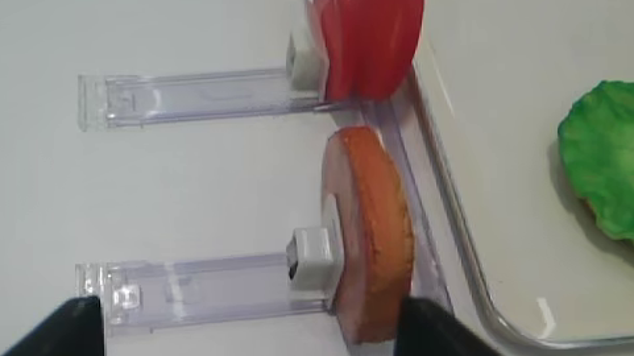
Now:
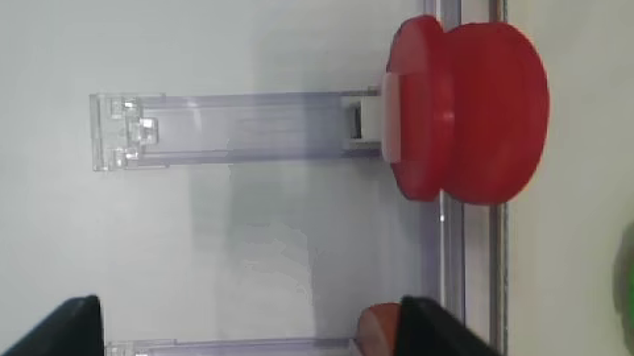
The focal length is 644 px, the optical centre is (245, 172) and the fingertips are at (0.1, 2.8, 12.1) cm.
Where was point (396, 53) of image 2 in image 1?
out of view
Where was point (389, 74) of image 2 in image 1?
[312, 2]
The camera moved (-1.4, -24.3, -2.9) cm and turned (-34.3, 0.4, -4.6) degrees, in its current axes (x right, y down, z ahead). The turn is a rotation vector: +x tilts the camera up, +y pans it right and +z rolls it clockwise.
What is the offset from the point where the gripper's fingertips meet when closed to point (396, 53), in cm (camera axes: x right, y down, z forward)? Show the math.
Same point in image 1: out of view, so can't triangulate
Estimated depth ≈ 29.1 cm
Right of the camera = (x − centre x) × depth ÷ focal length = (396 − 245) × 29.1 ÷ 644 = 6.8 cm
Down from the camera = (y − centre y) × depth ÷ focal length = (53 − 172) × 29.1 ÷ 644 = -5.4 cm
From the fingertips = (right, down, depth) − fingertips = (6.8, -5.4, 29.1) − (0.1, 2.8, 12.1) = (6.7, -8.2, 17.0) cm
If I closed now, would that point be between the fingertips? no
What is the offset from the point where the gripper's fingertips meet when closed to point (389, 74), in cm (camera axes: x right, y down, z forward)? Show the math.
Same point in image 1: (312, 2)
Lens distortion: small
Corrected for the turn = (312, 2) rotated by (34.3, -0.4, 4.6) degrees = (378, -559)
Disparity in y = -559 − 74 = -633 px
Pixels from centre = -559 − 172 = -731 px
Depth = (focal length × move down − pixels from centre × move ahead) ÷ disparity = (644 × (-24.3) − (-731) × (-2.9)) ÷ (-633) = (-15649.2 − 2119.9) ÷ (-633) = -17769.1 ÷ (-633) = 28.1 cm
Right of the camera = (x − centre x) × depth ÷ focal length = (389 − 245) × 28.1 ÷ 644 = 6.3 cm
Down from the camera = (y − centre y) × depth ÷ focal length = (74 − 172) × 28.1 ÷ 644 = -4.3 cm
From the fingertips = (right, down, depth) − fingertips = (6.3, -4.3, 28.1) − (0.1, 2.8, 12.1) = (6.2, -7.1, 16.0) cm
If I closed now, would that point be between the fingertips? no
